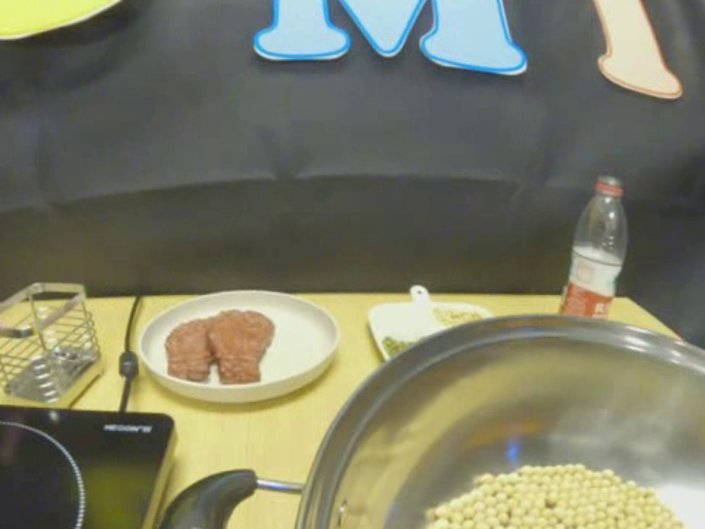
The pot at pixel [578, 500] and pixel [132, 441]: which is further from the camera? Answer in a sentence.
Between the pot at pixel [578, 500] and pixel [132, 441], the greater distance from the camera belongs to pixel [132, 441].
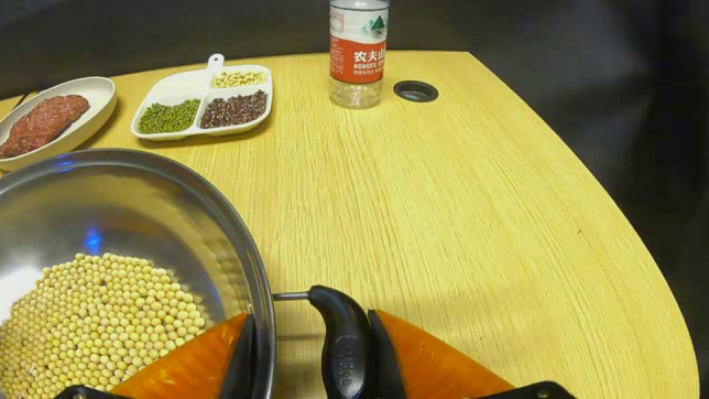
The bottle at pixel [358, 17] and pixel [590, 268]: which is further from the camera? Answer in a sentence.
Between the bottle at pixel [358, 17] and pixel [590, 268], the greater distance from the camera belongs to the bottle at pixel [358, 17].
